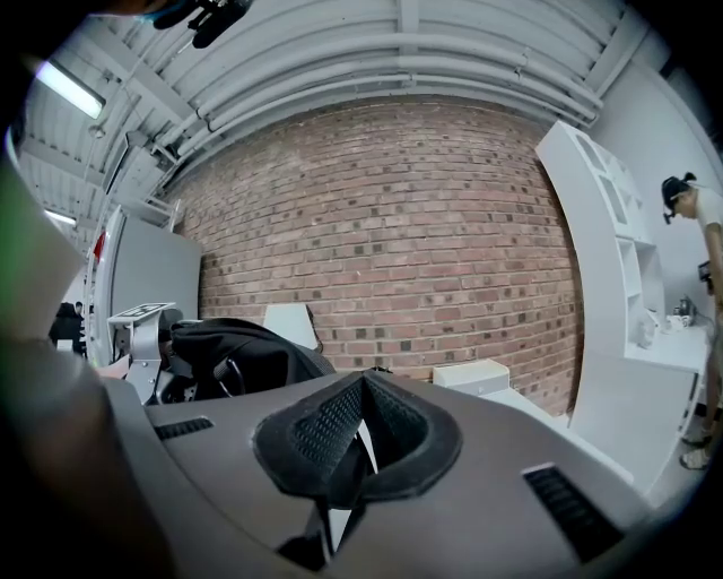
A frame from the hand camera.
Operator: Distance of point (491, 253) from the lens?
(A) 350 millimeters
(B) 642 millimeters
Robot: (B) 642 millimeters
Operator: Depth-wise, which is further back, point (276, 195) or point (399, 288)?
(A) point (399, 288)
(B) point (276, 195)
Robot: (B) point (276, 195)
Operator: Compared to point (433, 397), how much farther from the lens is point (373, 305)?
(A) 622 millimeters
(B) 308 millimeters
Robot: (A) 622 millimeters
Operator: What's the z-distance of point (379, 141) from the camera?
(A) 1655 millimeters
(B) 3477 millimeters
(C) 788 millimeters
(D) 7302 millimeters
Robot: (C) 788 millimeters
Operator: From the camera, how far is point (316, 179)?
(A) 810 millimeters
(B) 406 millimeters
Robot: (A) 810 millimeters
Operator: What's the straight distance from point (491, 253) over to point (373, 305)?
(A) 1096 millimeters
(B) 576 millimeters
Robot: (B) 576 millimeters
